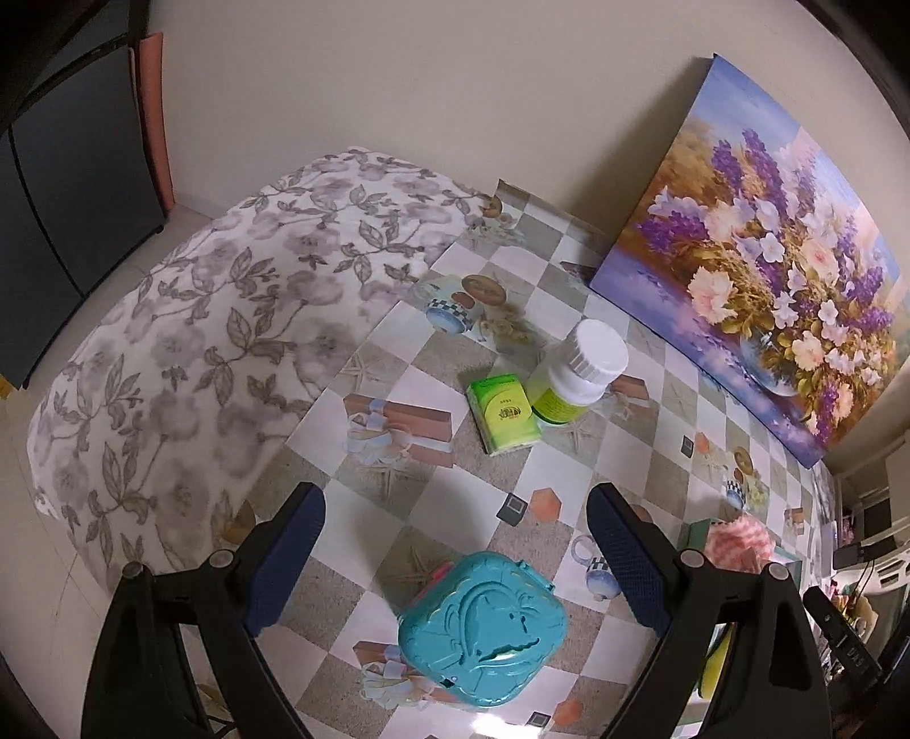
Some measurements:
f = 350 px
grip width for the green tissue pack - 51 mm
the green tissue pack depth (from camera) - 287 mm
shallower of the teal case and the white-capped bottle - the teal case
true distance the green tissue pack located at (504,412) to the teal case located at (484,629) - 174 mm
